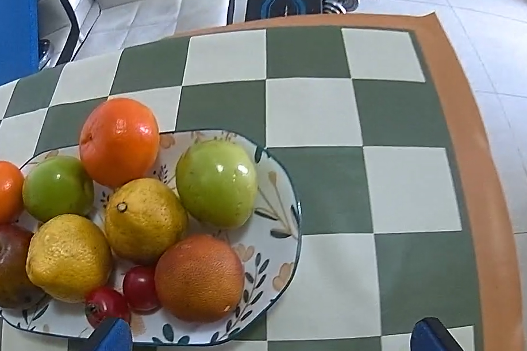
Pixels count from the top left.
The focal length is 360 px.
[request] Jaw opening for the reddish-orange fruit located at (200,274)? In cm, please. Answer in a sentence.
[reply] In reality, the reddish-orange fruit located at (200,274) is 5.2cm wide.
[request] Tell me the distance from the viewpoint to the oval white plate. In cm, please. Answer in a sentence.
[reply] The camera depth at the oval white plate is 24.4cm.
